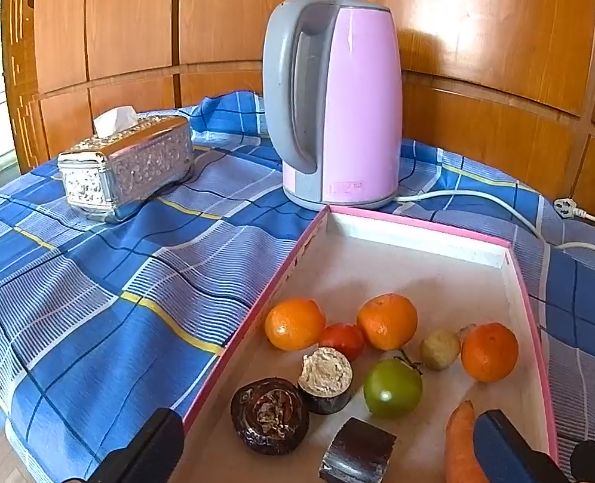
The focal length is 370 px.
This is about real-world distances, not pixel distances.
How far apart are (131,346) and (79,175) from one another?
0.953ft

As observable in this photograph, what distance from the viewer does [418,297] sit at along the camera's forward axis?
0.28 meters

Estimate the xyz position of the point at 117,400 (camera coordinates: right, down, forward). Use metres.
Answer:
(-0.117, 0.095, 0.196)

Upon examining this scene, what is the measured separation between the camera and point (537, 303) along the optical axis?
0.29 metres

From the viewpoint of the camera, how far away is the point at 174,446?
0.297 feet

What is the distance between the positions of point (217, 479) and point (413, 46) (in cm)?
58.7

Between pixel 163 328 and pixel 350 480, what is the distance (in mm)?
172

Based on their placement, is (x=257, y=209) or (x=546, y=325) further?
(x=257, y=209)

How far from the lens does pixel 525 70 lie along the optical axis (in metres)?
0.42

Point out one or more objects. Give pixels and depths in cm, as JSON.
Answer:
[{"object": "silver tissue box", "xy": [128, 168], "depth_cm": 42.2}, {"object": "pink kettle", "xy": [340, 99], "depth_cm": 35.3}, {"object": "small pale fruit", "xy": [440, 348], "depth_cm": 21.1}, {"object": "pink-rimmed tray", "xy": [505, 263], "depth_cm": 30.7}, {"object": "red tomato", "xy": [343, 341], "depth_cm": 21.3}, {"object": "green tomato", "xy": [392, 388], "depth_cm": 17.7}]

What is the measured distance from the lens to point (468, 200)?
18.11 inches

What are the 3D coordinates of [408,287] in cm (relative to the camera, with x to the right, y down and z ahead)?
(9.3, 3.7, 29.6)

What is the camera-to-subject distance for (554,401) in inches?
7.54

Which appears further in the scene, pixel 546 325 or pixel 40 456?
pixel 546 325

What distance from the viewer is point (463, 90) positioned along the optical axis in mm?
488

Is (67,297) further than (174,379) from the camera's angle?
Yes

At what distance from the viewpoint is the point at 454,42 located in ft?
1.50

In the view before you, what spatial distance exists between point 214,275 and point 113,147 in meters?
0.23
